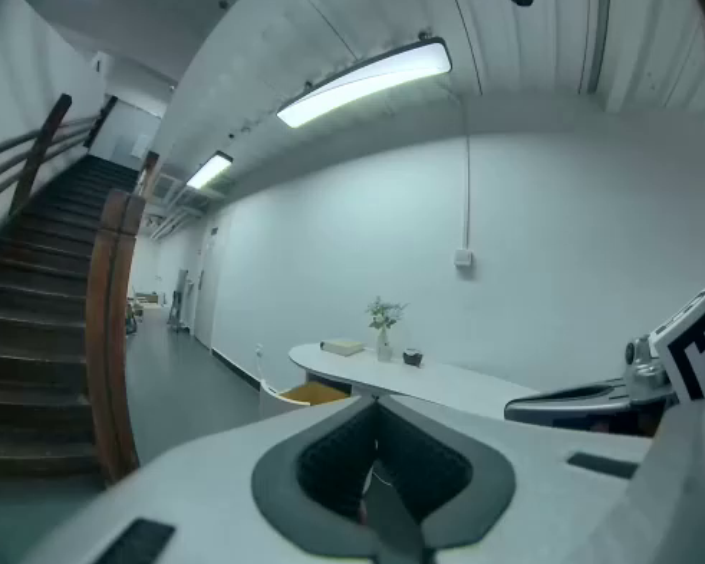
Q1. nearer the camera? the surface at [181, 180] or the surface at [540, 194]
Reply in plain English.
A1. That would be the surface at [540, 194].

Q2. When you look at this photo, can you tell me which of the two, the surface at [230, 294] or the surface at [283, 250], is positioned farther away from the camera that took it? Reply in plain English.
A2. the surface at [230, 294]

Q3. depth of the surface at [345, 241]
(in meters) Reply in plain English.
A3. 1.57 m.

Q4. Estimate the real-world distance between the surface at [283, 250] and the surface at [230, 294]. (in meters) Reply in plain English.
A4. It comes to 1.07 m.

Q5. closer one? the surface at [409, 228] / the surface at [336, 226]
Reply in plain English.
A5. The surface at [409, 228], I think.

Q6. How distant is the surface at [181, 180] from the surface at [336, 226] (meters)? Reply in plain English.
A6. Close to 2.88 m.

